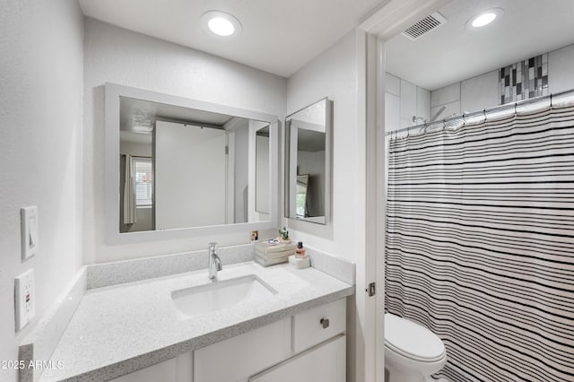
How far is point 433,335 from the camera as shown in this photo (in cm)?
155

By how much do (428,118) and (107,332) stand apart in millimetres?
2901

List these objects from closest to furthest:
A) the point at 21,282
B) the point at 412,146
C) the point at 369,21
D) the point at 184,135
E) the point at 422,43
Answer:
the point at 21,282
the point at 369,21
the point at 184,135
the point at 422,43
the point at 412,146

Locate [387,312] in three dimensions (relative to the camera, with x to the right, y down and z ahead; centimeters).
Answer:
(92, 112, 218)

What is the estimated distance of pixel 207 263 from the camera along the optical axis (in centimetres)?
139

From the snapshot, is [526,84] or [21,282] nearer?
[21,282]

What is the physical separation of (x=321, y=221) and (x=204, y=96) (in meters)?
1.02

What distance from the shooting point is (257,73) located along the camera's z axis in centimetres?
161

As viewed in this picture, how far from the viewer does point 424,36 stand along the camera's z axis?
5.17ft

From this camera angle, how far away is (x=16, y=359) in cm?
55

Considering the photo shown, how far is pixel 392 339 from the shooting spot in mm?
1520

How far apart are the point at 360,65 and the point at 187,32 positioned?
905mm

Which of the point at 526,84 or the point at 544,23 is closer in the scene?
the point at 544,23

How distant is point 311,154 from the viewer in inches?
57.5

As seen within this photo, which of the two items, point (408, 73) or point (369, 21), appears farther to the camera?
point (408, 73)

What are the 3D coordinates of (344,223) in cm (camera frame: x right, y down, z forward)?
(31, 17, 125)

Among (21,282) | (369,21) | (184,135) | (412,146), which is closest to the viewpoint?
(21,282)

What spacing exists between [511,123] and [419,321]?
1.65m

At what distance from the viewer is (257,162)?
162 centimetres

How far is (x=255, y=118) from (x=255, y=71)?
1.08 feet

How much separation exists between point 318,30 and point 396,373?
2.08 metres

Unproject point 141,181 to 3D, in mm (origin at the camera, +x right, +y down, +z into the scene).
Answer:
(-767, -50, 1241)

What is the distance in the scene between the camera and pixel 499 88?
2.02 meters
